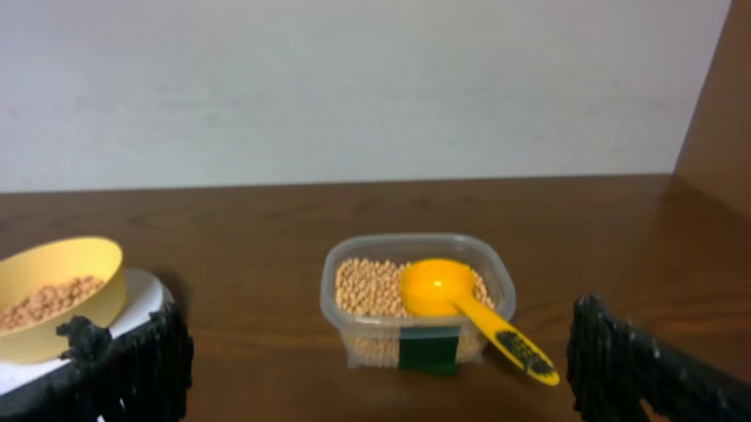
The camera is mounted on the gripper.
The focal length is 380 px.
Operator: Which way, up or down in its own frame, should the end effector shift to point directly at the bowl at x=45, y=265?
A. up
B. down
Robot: B
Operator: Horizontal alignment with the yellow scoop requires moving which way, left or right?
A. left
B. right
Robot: B
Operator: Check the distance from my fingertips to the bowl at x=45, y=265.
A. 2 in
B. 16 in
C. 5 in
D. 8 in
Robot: B
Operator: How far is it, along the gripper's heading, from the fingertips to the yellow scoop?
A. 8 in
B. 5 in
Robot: A
